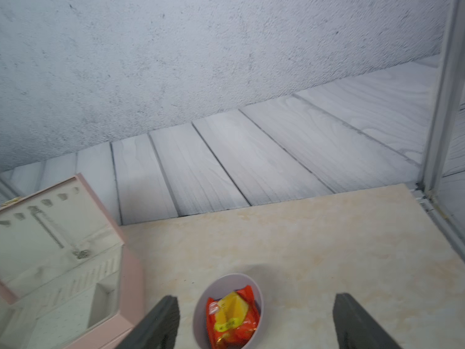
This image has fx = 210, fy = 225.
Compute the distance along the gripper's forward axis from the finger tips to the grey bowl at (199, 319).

approximately 5 in

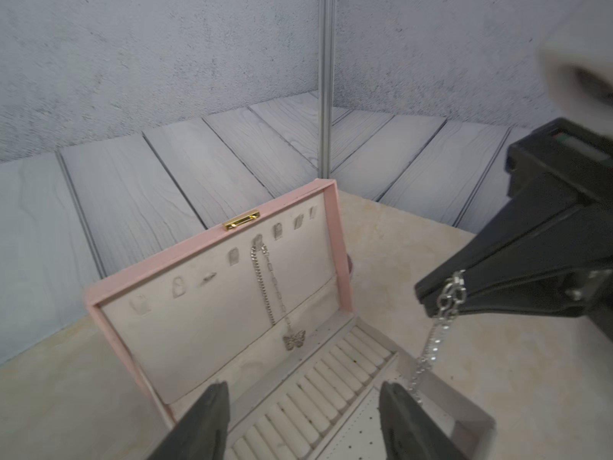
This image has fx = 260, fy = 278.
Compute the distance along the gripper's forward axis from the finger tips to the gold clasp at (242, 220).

approximately 5 in

